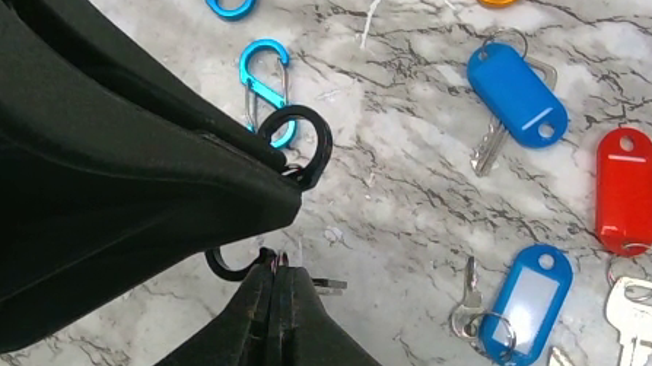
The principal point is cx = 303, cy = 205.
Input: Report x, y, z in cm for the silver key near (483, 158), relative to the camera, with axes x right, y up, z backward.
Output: (7.2, 1.9, -23.0)
